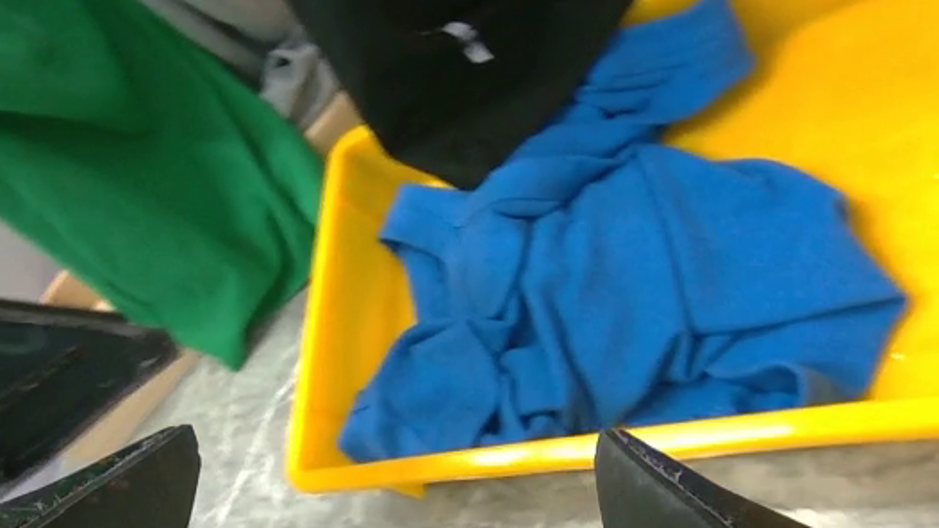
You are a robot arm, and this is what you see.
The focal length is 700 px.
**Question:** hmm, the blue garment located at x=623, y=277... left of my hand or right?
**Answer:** From what I can see, right.

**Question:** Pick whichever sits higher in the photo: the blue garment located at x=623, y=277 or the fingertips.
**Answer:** In the photo, the blue garment located at x=623, y=277 appears higher than the fingertips.

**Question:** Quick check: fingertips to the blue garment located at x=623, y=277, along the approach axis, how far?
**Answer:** Something like 169 mm.

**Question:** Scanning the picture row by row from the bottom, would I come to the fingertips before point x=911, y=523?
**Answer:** No.

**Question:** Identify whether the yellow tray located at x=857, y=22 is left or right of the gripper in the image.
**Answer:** Should be right.

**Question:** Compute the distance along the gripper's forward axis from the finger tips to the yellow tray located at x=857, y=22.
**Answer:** 262 mm along the approach axis.

